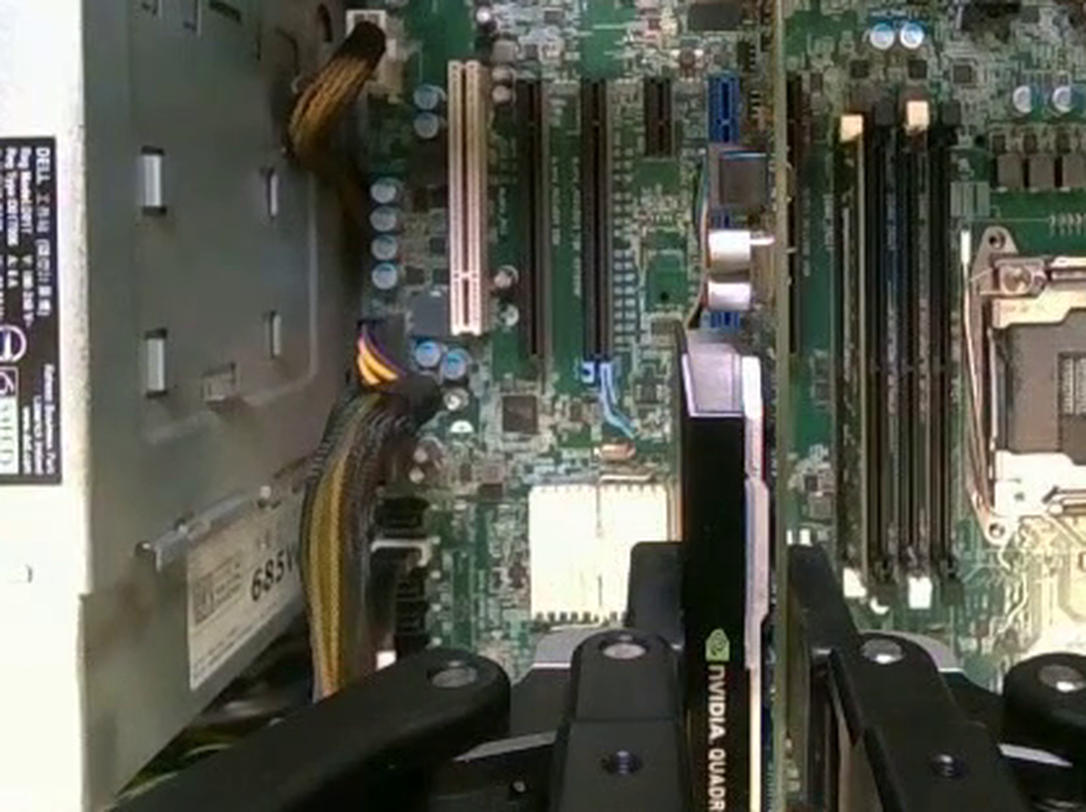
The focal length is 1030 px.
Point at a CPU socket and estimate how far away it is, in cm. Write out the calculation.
Position in the image: (1082, 347)
Endpoints: (1083, 258), (1083, 511)
Size in pixels = 511 − 258 = 253 px
Real size ≈ 8.1 cm
Distance from the camera = focal length × real size / size in pixels = 1030 × 8.1 / 253 = 33.0 cm
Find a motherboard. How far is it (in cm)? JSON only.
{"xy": [1069, 430], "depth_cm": 32.9}
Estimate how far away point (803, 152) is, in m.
0.326
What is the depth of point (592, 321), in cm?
32.7
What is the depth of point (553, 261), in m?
0.330
